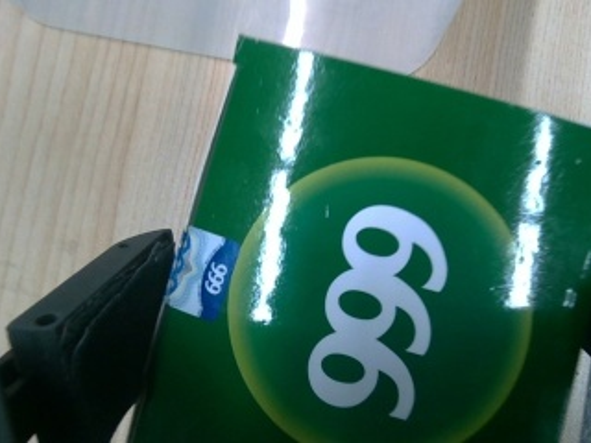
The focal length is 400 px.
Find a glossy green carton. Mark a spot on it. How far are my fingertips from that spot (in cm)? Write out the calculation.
Where the fingertips would meet: at (359, 248), depth ≈ 11.4 cm
Glossy green carton: at (383, 281), depth ≈ 7.2 cm
Forward = object depth - fingertip depth = 7.2 - 11.4 = -4.2 cm
Right of the fingertips ≈ 0.1 cm
Down from the fingertips ≈ 0.3 cm
Distance = √(forward² + right² + down²) = √((-4.2)² + 0.1² + 0.3²) = 4.2 cm
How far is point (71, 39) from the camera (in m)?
0.159
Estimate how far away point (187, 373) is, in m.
0.068
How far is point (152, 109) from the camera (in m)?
0.156
